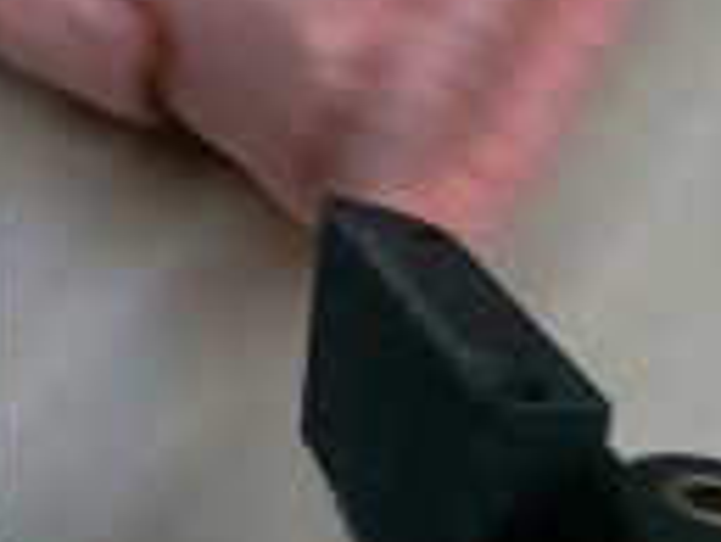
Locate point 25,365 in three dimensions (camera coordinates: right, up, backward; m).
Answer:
(-0.040, -0.012, -0.143)

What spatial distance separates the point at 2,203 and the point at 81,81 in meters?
0.02

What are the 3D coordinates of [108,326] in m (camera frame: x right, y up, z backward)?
(-0.031, -0.007, -0.148)

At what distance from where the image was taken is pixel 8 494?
13.6 cm

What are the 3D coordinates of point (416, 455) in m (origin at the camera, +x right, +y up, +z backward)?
(0.003, -0.012, -0.085)

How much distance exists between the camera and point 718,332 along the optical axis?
0.16 metres

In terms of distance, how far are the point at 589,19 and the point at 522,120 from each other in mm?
21

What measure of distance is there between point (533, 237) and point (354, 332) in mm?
73

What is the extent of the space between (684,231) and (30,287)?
0.274ft

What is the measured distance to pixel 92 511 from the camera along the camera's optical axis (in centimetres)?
13.7

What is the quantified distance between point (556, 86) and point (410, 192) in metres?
0.03

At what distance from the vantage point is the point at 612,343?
0.523 feet

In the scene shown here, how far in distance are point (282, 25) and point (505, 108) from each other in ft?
0.15

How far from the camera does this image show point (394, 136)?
0.389 feet

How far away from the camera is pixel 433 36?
0.12 meters

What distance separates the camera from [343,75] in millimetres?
117

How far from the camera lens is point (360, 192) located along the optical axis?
0.406ft

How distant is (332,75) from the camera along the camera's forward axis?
0.382ft
